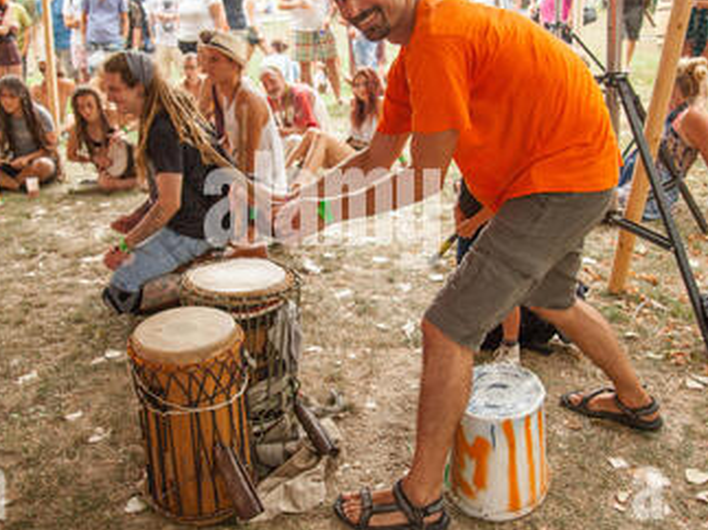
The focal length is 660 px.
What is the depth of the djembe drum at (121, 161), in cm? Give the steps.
Opposite edges: (119, 140), (119, 177)
True size ≈ 39.3 cm
Size in the image = 177 - 140 = 37 px
Depth = focal length * true size / size in the image = 660 * 39.3 / 37 = 701.0 cm
